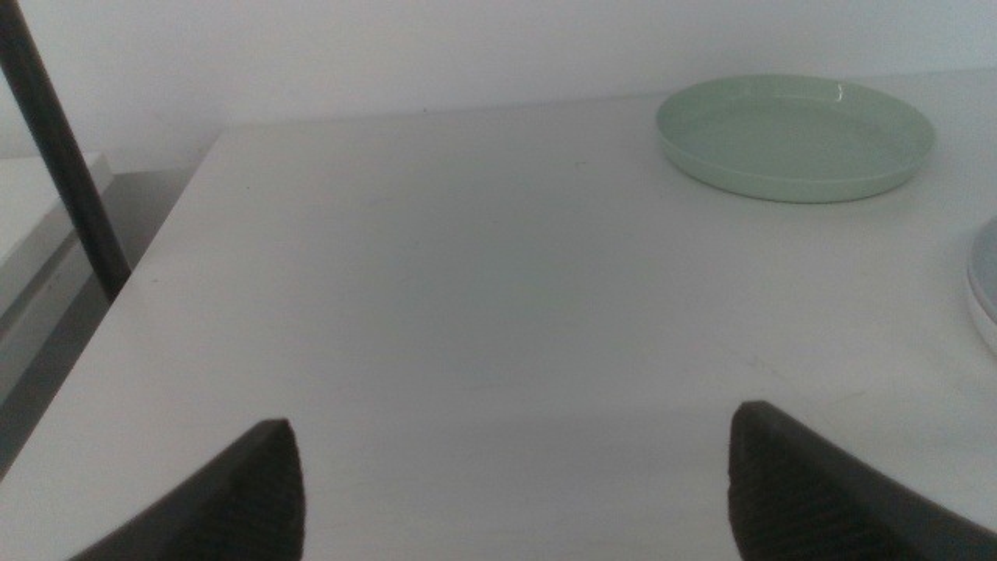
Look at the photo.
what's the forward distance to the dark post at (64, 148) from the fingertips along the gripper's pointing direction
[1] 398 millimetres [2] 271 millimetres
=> [2]
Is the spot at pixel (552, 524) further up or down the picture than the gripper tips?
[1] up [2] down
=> [2]
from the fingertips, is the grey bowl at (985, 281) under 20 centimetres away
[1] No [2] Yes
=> [1]
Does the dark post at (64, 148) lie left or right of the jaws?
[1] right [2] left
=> [2]
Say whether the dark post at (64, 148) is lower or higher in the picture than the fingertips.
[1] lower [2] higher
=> [2]
